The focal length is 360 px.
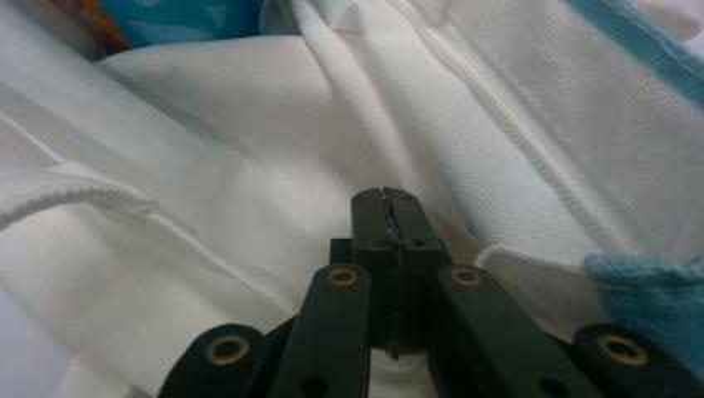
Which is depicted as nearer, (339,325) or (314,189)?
(339,325)

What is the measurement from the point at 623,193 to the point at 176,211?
0.130m

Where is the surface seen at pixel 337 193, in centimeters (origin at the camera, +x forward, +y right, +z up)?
(13.1, -0.5, 0.2)

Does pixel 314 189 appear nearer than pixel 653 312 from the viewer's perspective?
No

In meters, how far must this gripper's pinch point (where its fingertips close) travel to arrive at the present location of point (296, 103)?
0.057

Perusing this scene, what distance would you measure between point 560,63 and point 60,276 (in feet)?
0.516

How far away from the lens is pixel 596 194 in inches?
3.33

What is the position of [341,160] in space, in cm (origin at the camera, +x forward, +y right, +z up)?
(12.9, -0.4, 1.4)

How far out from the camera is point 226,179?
13.6 centimetres

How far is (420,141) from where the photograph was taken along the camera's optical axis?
102 millimetres

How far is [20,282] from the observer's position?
109 mm

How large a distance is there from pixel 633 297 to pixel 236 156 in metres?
0.128

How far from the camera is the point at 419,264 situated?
0.079 meters

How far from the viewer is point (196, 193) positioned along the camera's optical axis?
12.9cm

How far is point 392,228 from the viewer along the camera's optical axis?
0.089m

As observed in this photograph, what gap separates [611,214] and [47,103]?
0.511 feet

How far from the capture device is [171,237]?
0.398 feet

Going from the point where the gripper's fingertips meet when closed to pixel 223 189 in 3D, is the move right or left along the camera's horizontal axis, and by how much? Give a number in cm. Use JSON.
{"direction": "left", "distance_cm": 5.6}

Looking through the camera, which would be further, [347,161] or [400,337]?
[347,161]

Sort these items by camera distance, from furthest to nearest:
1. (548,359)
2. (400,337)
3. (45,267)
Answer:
(45,267), (400,337), (548,359)

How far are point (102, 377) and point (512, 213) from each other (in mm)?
118

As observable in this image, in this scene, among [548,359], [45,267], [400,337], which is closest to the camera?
[548,359]

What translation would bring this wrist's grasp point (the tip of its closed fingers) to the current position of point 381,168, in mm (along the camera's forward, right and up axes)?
(9, 1, 17)

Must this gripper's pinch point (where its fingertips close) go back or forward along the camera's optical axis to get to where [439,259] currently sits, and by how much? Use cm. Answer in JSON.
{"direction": "back", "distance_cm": 3.3}

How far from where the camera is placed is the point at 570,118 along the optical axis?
8.9 centimetres

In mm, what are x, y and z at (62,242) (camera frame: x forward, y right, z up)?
(121, -98, -15)

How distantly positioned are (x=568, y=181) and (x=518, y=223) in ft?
0.052
